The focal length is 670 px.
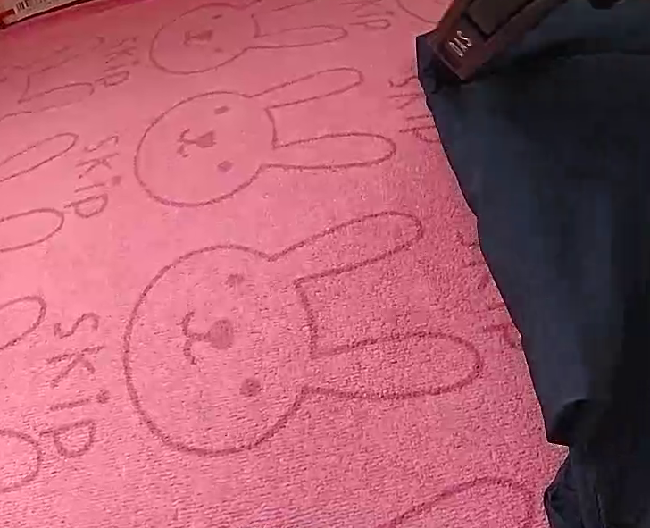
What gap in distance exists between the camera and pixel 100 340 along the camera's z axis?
0.674 ft

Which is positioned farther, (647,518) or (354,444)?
(354,444)

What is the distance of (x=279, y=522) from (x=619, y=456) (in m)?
0.086

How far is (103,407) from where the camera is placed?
0.188 m

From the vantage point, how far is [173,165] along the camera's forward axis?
10.30 inches

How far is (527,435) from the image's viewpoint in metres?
0.166

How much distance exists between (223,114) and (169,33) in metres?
0.102

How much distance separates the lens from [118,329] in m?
0.207

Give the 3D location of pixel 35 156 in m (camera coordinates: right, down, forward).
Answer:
(-0.134, -0.053, 0.284)

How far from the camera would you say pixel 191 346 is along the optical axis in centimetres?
19.9

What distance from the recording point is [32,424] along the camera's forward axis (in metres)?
0.186

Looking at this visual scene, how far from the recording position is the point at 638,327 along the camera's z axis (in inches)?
5.99

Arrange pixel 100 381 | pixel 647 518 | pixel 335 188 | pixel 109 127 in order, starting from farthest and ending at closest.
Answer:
pixel 109 127 > pixel 335 188 > pixel 100 381 > pixel 647 518

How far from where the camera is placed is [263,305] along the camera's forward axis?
206 millimetres

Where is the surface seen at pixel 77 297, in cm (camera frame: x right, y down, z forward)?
(-8.6, 0.9, 21.9)

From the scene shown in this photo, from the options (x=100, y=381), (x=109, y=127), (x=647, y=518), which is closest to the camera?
(x=647, y=518)

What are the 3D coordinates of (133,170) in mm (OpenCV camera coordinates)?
(-79, -40, 264)

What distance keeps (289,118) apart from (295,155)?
0.026 meters

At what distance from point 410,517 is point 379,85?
19.4 cm

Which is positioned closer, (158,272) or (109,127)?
(158,272)

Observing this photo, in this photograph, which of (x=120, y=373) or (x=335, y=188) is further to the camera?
(x=335, y=188)

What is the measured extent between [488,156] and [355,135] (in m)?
0.071

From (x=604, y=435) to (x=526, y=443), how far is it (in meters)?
0.026
